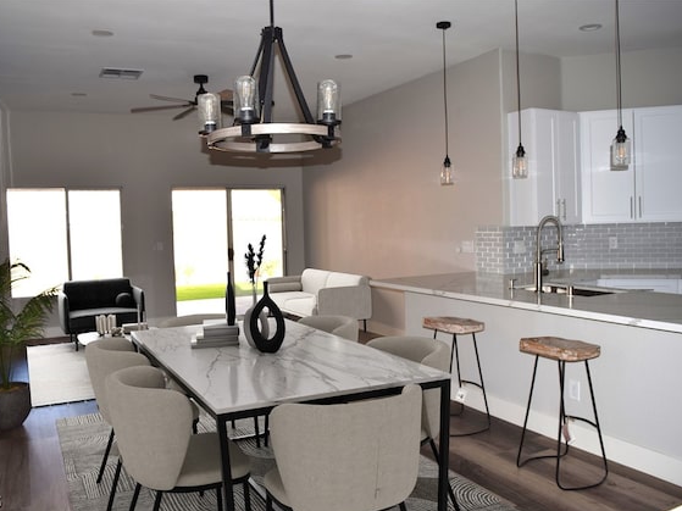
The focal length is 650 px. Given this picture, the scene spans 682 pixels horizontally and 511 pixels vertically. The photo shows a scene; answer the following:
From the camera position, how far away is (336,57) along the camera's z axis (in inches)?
252

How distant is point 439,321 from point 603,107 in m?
3.23

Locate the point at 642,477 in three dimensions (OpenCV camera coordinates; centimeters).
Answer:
(169, 125, 371)

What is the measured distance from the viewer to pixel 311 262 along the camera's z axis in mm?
10460

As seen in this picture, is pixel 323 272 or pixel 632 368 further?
pixel 323 272

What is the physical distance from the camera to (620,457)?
3908mm

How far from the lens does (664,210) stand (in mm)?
6124

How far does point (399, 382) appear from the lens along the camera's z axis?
8.95ft

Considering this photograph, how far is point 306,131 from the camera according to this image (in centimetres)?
308

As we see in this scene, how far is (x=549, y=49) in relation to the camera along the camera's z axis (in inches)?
246

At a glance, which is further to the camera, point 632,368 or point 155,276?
point 155,276

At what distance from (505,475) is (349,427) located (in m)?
1.89

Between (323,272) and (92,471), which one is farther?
(323,272)

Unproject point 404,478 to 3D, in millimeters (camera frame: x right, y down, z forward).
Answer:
(239, 842, 2465)

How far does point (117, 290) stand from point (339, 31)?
484 centimetres

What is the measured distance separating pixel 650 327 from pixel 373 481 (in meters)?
1.88

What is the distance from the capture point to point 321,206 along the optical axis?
10020 millimetres

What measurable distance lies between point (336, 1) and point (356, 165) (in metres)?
4.20

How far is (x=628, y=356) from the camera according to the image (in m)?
3.84

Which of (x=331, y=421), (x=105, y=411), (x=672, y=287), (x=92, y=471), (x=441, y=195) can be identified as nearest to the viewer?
(x=331, y=421)

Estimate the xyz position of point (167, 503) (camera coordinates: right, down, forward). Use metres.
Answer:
(-0.94, 1.34, 3.49)

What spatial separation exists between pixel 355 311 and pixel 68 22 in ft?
14.7

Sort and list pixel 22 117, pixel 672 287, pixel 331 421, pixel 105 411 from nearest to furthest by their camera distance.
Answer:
pixel 331 421 → pixel 105 411 → pixel 672 287 → pixel 22 117
